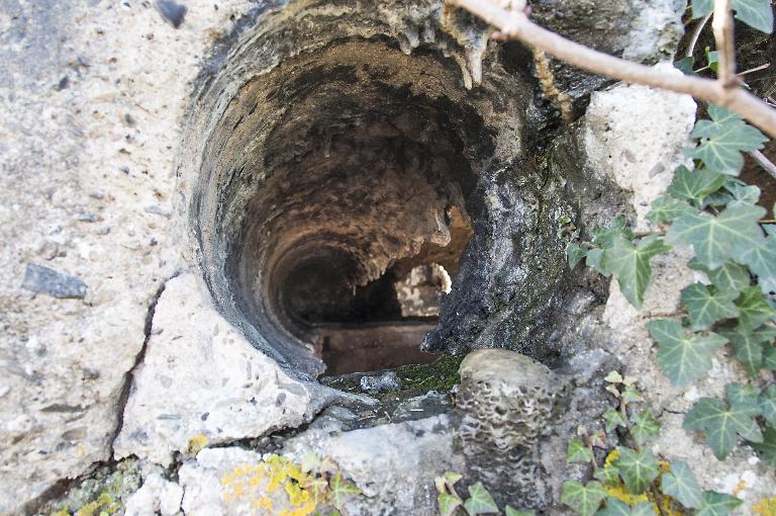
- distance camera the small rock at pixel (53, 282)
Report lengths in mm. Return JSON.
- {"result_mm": 388}
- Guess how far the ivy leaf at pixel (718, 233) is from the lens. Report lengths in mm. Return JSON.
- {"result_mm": 368}
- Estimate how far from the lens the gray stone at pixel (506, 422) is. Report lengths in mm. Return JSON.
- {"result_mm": 409}
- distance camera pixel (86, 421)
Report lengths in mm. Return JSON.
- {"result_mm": 394}
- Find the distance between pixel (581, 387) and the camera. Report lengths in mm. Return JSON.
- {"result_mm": 433}
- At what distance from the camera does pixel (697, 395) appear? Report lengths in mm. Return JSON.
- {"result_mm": 399}
